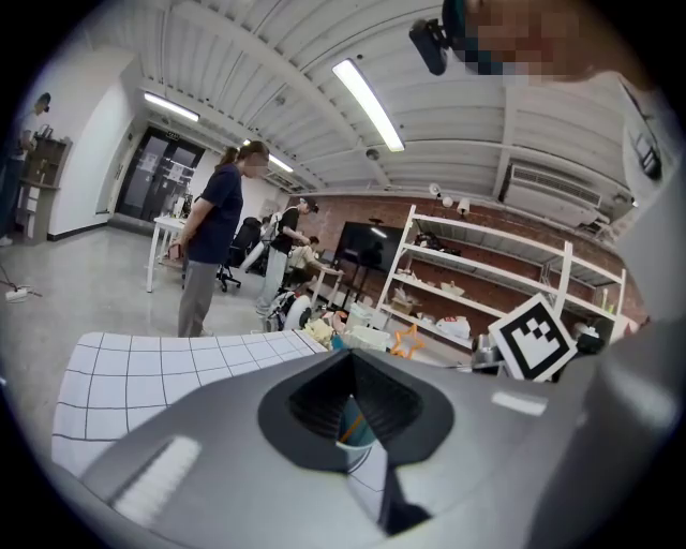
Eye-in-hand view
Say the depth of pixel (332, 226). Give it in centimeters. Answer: approximately 371.8 cm
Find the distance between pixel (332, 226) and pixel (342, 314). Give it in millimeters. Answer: approximately 2233 mm
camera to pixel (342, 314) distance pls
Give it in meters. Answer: approximately 2.294 m
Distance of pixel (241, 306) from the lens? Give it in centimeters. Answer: approximately 182.0 cm
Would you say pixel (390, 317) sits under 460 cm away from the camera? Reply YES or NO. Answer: YES
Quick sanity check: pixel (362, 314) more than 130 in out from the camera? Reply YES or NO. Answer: NO
